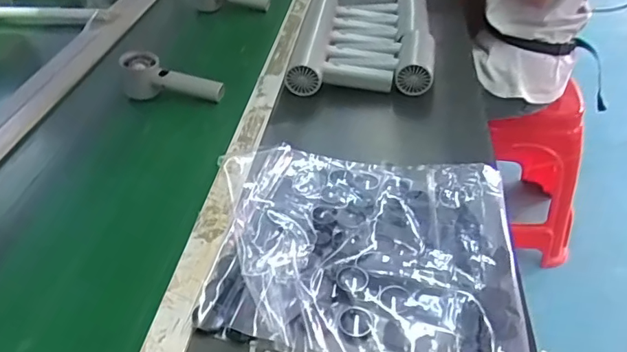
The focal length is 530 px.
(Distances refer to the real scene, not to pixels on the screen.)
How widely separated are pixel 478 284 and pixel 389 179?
183mm

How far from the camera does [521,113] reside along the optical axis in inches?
46.41

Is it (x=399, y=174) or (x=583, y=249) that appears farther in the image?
(x=583, y=249)

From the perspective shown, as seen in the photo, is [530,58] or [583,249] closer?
[530,58]

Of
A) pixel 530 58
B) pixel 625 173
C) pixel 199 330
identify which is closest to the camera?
pixel 199 330

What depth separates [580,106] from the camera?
118.3 centimetres

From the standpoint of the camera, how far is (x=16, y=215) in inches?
27.77

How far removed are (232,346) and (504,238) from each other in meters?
0.281

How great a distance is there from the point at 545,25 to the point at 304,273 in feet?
2.656

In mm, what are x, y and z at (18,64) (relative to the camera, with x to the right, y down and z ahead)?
(-1032, -389, 1858)

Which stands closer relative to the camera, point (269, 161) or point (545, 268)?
point (269, 161)

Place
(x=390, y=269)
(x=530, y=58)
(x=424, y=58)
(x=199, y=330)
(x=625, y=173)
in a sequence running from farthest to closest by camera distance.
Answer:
(x=625, y=173) → (x=530, y=58) → (x=424, y=58) → (x=390, y=269) → (x=199, y=330)

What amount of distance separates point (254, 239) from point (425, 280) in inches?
6.91

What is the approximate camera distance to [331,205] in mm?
594

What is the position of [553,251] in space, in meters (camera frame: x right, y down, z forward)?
(0.624, 0.197, 1.377)

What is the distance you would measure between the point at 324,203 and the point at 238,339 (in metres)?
0.189

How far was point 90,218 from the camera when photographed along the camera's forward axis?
66.4cm

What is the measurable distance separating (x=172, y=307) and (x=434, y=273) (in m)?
0.250

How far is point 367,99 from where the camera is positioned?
2.586 feet

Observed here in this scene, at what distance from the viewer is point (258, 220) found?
56.3cm

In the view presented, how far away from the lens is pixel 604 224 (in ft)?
4.985

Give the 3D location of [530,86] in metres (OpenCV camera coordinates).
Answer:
(0.458, -0.188, 1.118)

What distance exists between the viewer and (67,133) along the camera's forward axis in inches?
29.82
